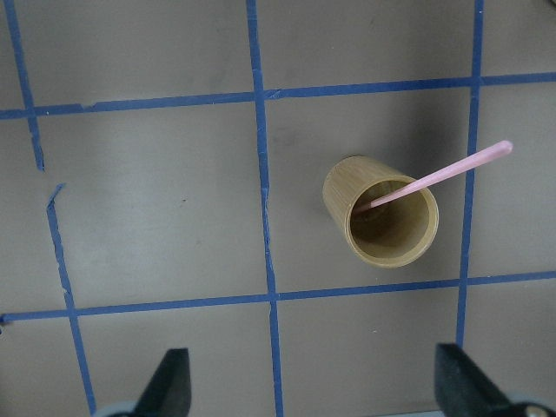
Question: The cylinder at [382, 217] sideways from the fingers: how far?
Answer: 10.2 cm to the right or so.

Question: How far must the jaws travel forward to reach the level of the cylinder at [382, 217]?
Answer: 29.2 cm in the pointing direction.

